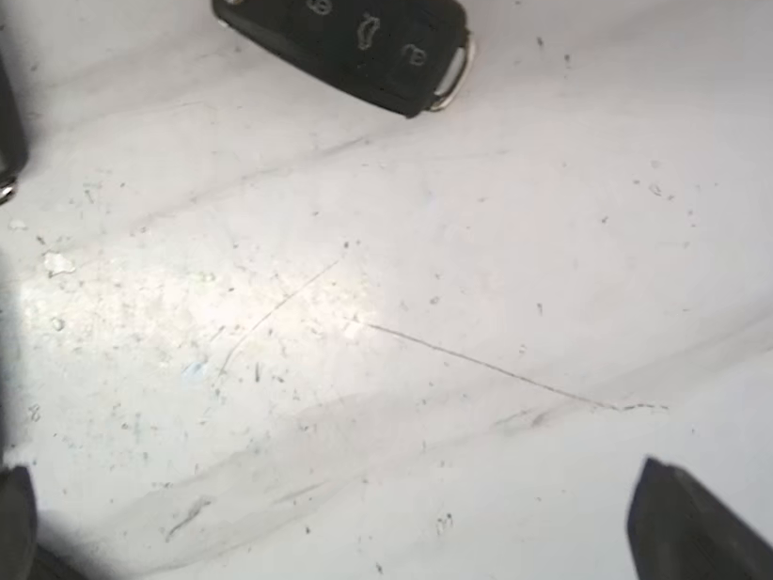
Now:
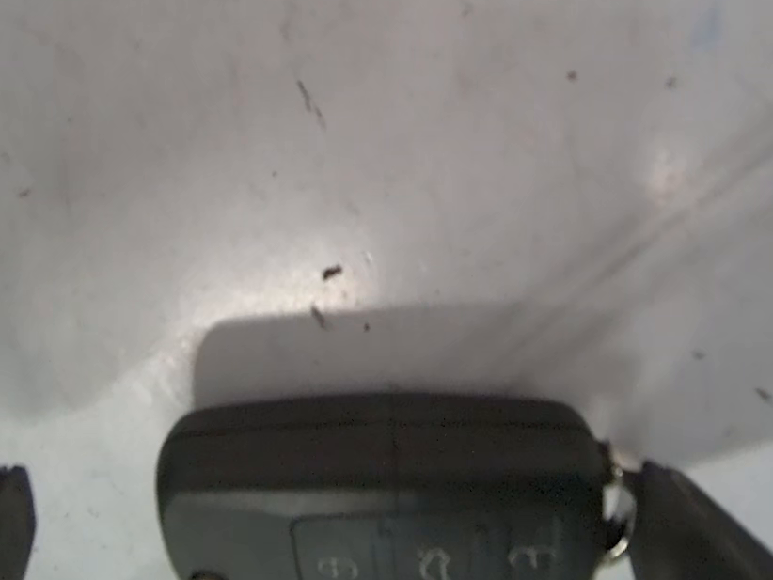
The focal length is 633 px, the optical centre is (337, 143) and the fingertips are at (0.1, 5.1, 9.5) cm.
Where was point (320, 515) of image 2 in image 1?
out of view
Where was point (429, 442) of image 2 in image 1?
out of view
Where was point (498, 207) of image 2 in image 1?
out of view
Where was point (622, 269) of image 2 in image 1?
out of view
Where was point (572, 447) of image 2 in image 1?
[454, 3]
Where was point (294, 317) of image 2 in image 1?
out of view
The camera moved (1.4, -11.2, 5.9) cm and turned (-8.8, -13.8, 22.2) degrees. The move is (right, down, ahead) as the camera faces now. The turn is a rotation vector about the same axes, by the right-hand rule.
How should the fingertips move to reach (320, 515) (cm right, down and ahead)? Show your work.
Same point in image 1: out of view, so can't triangulate
Depth by eye ≈ 8.4 cm
Right of the camera ≈ -0.2 cm
Down from the camera ≈ 4.6 cm
Offset = (right, down, depth) − fingertips = (-0.2, 4.6, 8.4) − (0.1, 5.1, 9.5) = (-0.3, -0.5, -1.1) cm
Would closing now pinch that exact spot? yes
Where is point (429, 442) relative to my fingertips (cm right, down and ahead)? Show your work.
Same point in image 1: out of view, so can't triangulate
Depth by eye ≈ 8.6 cm
Right of the camera ≈ 1.3 cm
Down from the camera ≈ 3.8 cm
Offset = (right, down, depth) − fingertips = (1.3, 3.8, 8.6) − (0.1, 5.1, 9.5) = (1.2, -1.3, -0.9) cm
Would closing now pinch that exact spot? maybe
